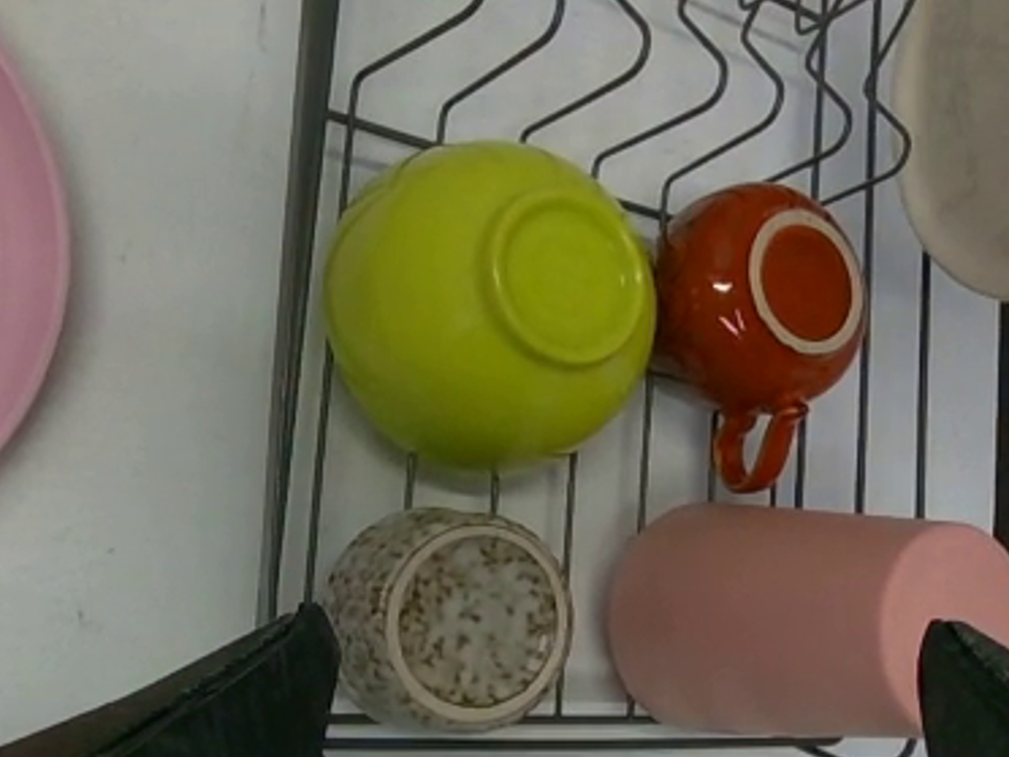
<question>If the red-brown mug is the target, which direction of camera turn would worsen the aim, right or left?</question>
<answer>left</answer>
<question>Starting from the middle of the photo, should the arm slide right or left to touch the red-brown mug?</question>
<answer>right</answer>
